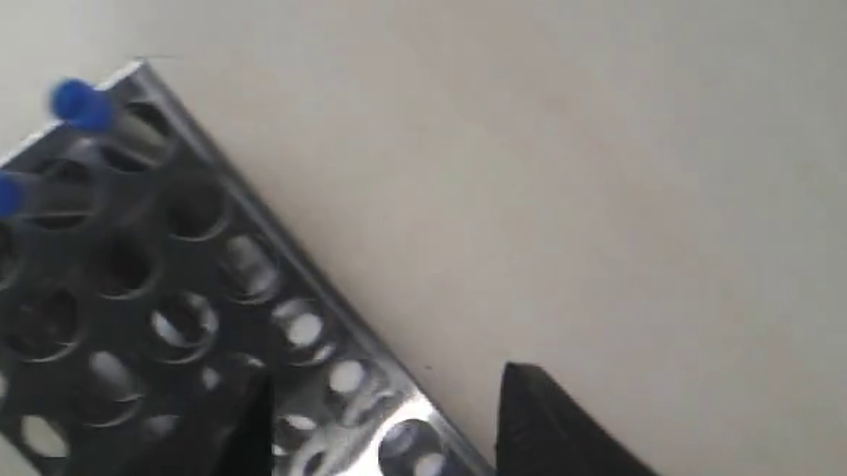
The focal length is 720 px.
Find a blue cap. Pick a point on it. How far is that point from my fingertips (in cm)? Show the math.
Where the fingertips would meet: pixel (388, 416), depth ≈ 12.0 cm
Blue cap: pixel (78, 104), depth ≈ 17.7 cm
Forward = object depth - fingertip depth = 17.7 - 12.0 = 5.7 cm
Right of the fingertips ≈ -7.6 cm
Down from the fingertips ≈ -6.1 cm
Total distance = √(forward² + right² + down²) = √(5.7² + (-7.6)² + (-6.1)²) = 11.3 cm
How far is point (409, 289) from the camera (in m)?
0.318
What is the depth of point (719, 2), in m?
0.356
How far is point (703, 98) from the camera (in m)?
0.352
